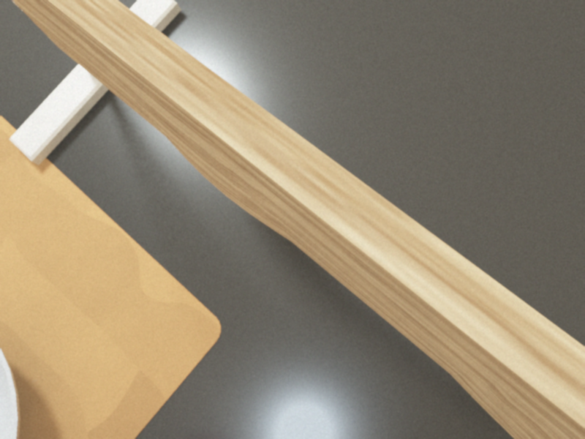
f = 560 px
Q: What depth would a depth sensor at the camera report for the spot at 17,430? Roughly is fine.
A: 0.33 meters
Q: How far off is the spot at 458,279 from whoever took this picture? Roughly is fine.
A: 0.10 meters
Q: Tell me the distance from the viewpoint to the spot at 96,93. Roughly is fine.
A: 0.42 meters
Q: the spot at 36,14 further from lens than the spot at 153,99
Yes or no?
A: yes
